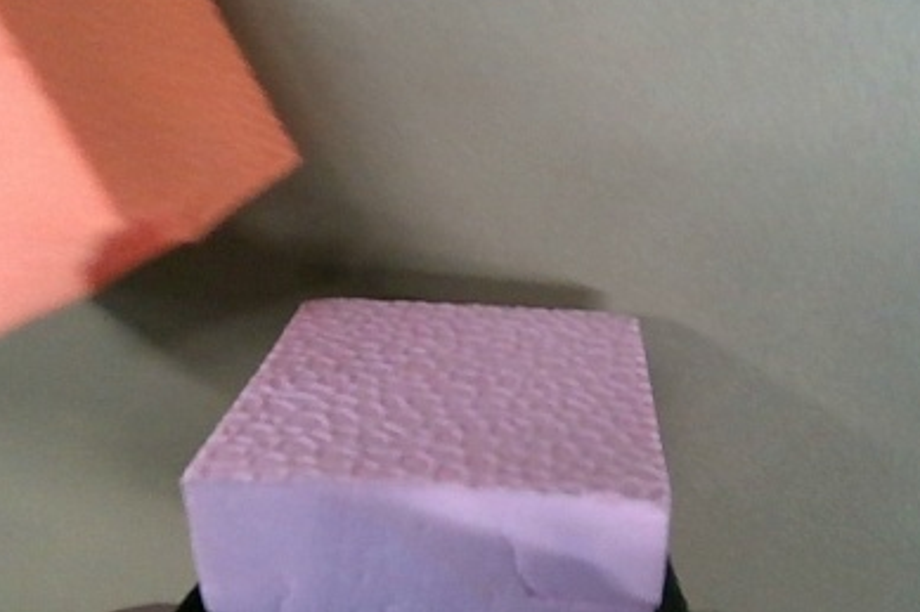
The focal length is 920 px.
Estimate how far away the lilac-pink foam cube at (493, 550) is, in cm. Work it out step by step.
Physical size ~ 5.8 cm
Edge pixels: (195, 550), (665, 550)
Size in the image = 665 - 195 = 470 px
Depth = focal length * physical size / size in the image = 920 * 5.8 / 470 = 11.4 cm
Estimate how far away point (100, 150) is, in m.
0.122
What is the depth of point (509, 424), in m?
0.120
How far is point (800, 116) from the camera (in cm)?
16.1
